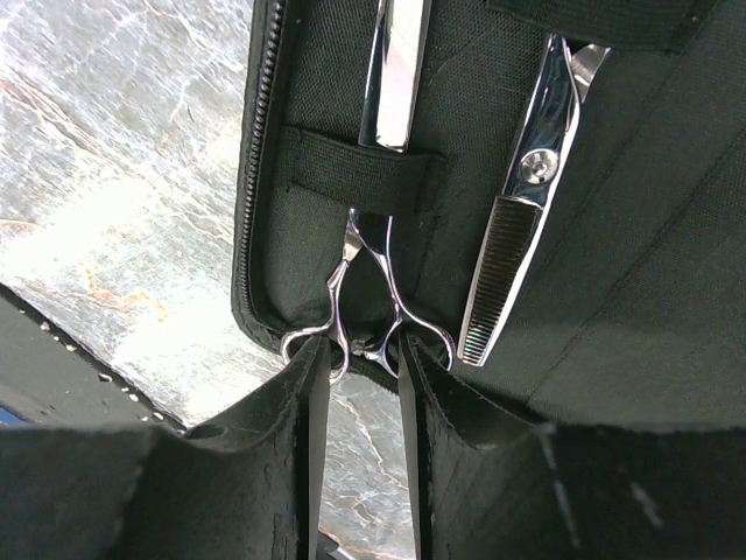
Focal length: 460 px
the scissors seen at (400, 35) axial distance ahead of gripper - 1.8 centimeters
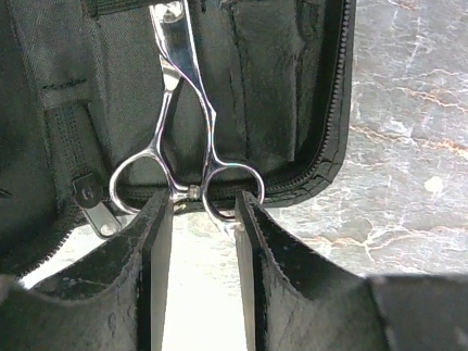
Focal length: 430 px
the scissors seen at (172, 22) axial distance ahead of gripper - 3.9 centimeters
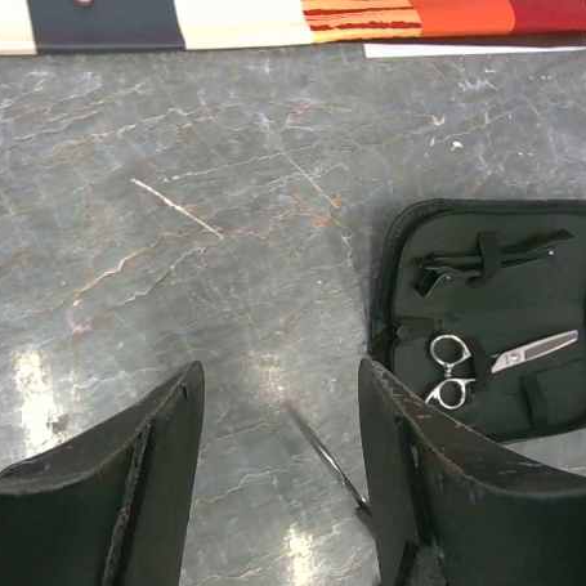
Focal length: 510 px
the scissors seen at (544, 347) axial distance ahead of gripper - 16.0 centimeters
